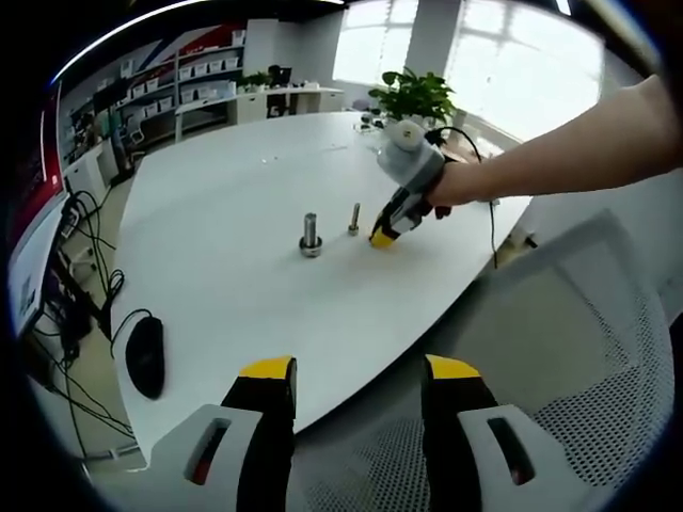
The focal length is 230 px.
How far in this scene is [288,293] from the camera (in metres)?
0.293

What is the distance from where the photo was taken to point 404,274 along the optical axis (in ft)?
1.141

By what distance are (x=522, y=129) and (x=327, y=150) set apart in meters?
2.277

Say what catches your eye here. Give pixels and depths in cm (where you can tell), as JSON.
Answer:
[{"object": "larger bolt", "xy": [311, 235], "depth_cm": 32.1}, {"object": "small stud", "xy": [353, 220], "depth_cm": 38.2}, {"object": "grey mesh chair", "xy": [576, 352]}]

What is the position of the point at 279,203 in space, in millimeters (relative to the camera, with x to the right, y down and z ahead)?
(-159, -115, 432)

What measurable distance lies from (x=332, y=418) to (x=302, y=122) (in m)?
1.133

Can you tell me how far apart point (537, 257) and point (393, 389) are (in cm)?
29.3

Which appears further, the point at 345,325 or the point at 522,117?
the point at 522,117

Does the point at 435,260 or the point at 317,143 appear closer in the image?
the point at 435,260

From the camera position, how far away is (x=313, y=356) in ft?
0.790

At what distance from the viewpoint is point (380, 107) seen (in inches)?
33.91

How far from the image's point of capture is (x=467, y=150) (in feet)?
3.377

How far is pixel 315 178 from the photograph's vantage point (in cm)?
51.8

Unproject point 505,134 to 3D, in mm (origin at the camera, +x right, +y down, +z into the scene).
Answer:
(1566, -1317, 1737)

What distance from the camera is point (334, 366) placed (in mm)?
236

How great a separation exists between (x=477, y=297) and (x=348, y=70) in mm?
4306

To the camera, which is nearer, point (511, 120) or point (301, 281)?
point (301, 281)

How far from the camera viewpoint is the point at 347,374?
232 millimetres
